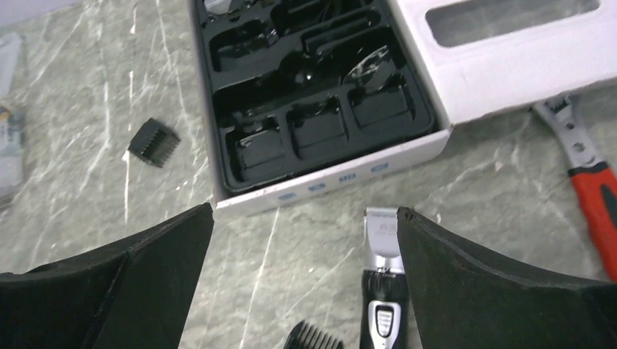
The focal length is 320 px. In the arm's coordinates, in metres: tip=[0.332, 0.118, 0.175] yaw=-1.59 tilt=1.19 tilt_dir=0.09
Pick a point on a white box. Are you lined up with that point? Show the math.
White box: at (329, 177)
Going straight down, the gripper lands at: (351, 243)
Error right in the picture ≈ -0.011 m
Error up in the picture ≈ 0.052 m
Picture right, in the arm's axes = (cos(yaw), sin(yaw)) = (cos(-1.59), sin(-1.59)) = (-0.019, -1.000)
Picture up, in the arm's axes = (-sin(yaw), cos(yaw)) = (1.000, -0.019)
Move = error right × picture right + error up × picture up = -0.011 × (-0.019, -1.000) + 0.052 × (1.000, -0.019) = (0.052, 0.010) m
Target = tip + move = (0.332, 0.118) + (0.052, 0.010) = (0.384, 0.128) m
Distance to move = √(0.052² + 0.010²) = 0.053 m
Lined up (within 0.02 m)? 0.053 ≥ 0.02, so no
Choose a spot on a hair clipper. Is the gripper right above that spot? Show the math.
Hair clipper: at (383, 291)
Going straight down, the gripper lands at: (351, 243)
Error right in the picture ≈ 0.030 m
Error up in the picture ≈ -0.040 m
Picture right, in the arm's axes = (cos(yaw), sin(yaw)) = (cos(-1.59), sin(-1.59)) = (-0.019, -1.000)
Picture up, in the arm's axes = (-sin(yaw), cos(yaw)) = (1.000, -0.019)
Move = error right × picture right + error up × picture up = 0.030 × (-0.019, -1.000) + (-0.040) × (1.000, -0.019) = (-0.041, -0.029) m
Target = tip + move = (0.332, 0.118) + (-0.041, -0.029) = (0.291, 0.089) m
Distance to move = √((-0.041)² + (-0.029)²) = 0.050 m
Lined up (within 0.02 m)? 0.050 ≥ 0.02, so no
